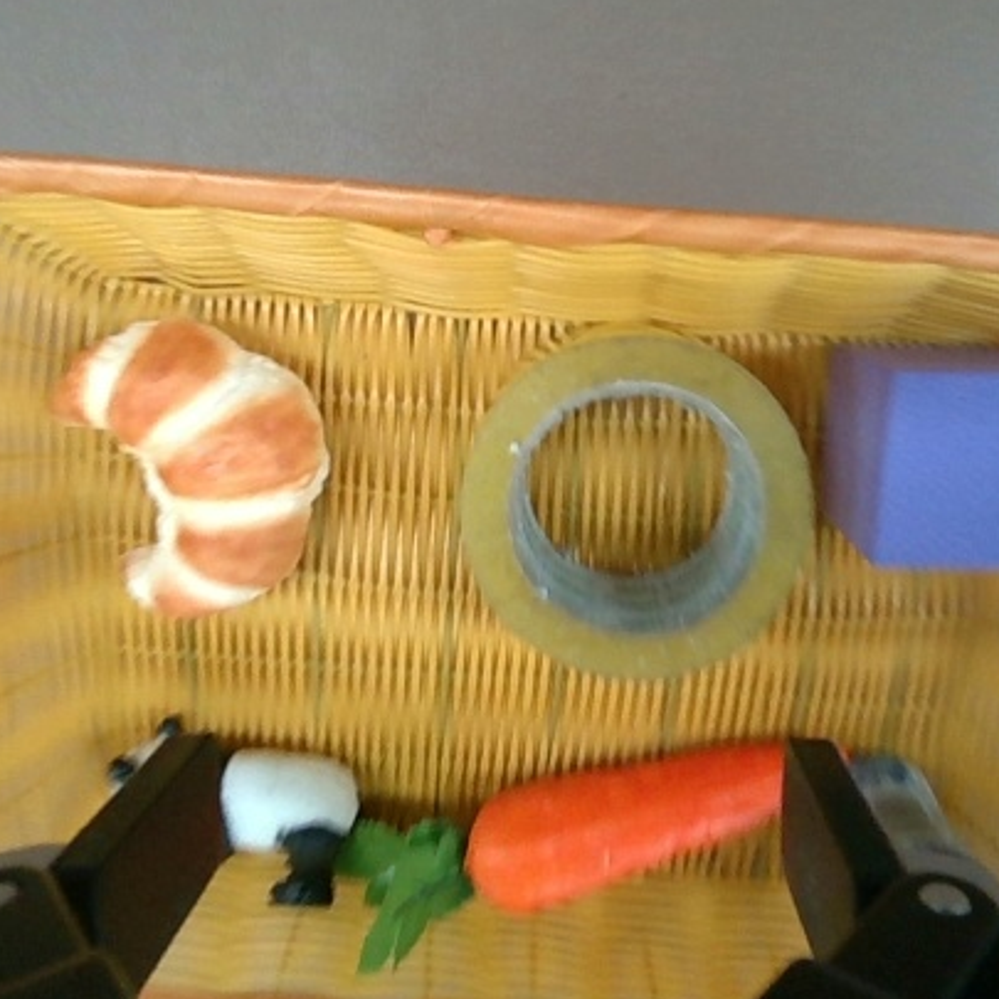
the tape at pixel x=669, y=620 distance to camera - 32 centimeters
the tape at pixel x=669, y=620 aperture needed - 11 centimeters
